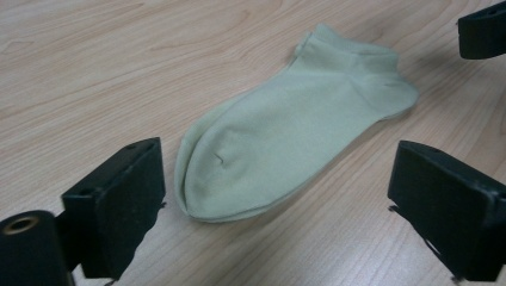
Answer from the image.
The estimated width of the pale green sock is 0.070 metres.
